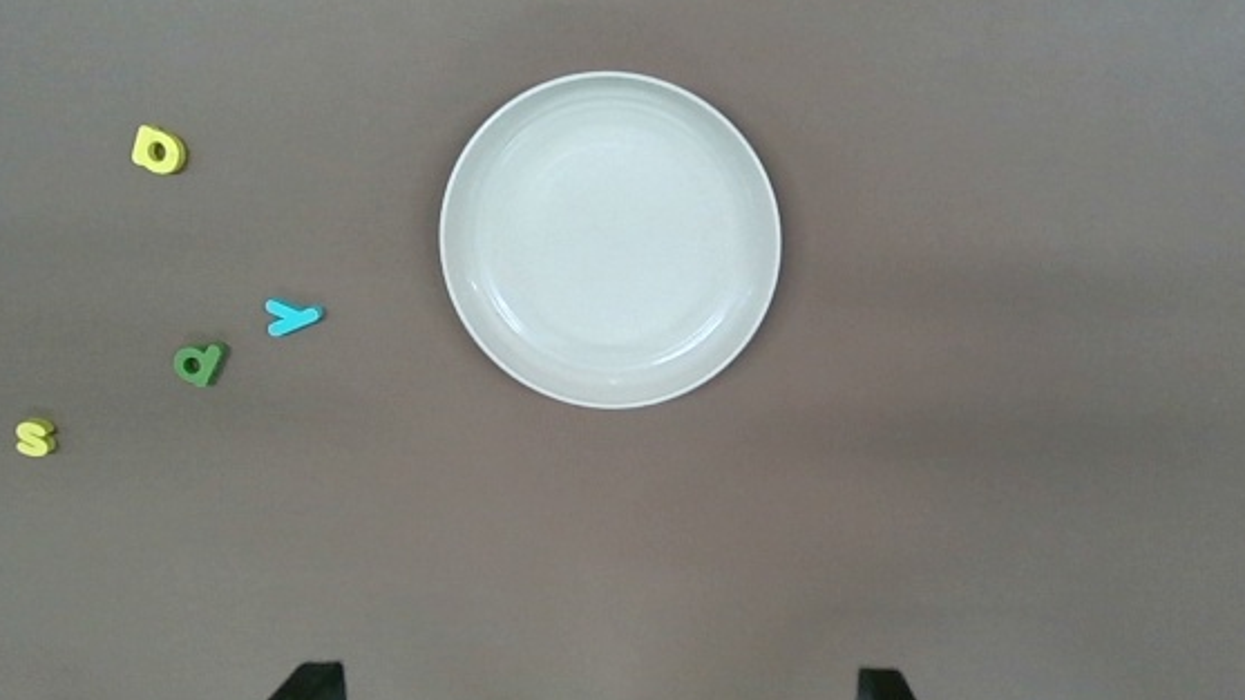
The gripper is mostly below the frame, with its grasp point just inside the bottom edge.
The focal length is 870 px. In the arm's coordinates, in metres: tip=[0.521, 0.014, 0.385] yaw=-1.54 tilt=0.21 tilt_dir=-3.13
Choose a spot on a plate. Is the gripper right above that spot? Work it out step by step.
Plate: pixel (609, 233)
Where the gripper would land: (645, 270)
Error right in the picture ≈ -0.021 m
Error up in the picture ≈ 0.023 m
Picture right, in the arm's axes = (cos(yaw), sin(yaw)) = (cos(-1.54), sin(-1.54)) = (0.031, -1.000)
Picture up, in the arm's axes = (-sin(yaw), cos(yaw)) = (1.000, 0.031)
Move = error right × picture right + error up × picture up = -0.021 × (0.031, -1.000) + 0.023 × (1.000, 0.031) = (0.022, 0.022) m
New position = tip + move = (0.521, 0.014) + (0.022, 0.022) = (0.543, 0.036) m
Distance to move = √(0.022² + 0.022²) = 0.031 m
Lined up (within 0.02 m)? 0.031 ≥ 0.02, so no
